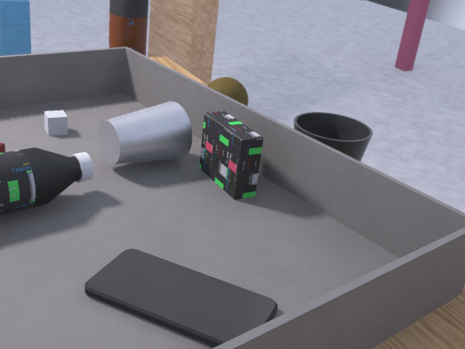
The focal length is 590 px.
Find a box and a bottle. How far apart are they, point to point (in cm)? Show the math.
Box: at (230, 154), depth ≈ 64.0 cm
Bottle: at (38, 177), depth ≈ 55.5 cm
Difference across the image ≈ 18.2 cm
Depth difference = 64.0 - 55.5 = 8.5 cm
Total distance = √(difference across the image² + depth difference²) = √(18.2² + 8.5²) = 20.1 cm
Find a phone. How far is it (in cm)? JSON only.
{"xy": [179, 297], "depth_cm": 47.0}
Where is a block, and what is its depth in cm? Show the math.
Location: (55, 123)
Opposite edges: (55, 110), (55, 134)
Size in pixels = 134 - 110 = 24 px
True size ≈ 3.1 cm
Depth = focal length · true size / size in pixels = 590 · 3.1 / 24 = 76.2 cm
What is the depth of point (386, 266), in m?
0.428
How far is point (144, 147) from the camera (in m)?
0.661
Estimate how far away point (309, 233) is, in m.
0.601
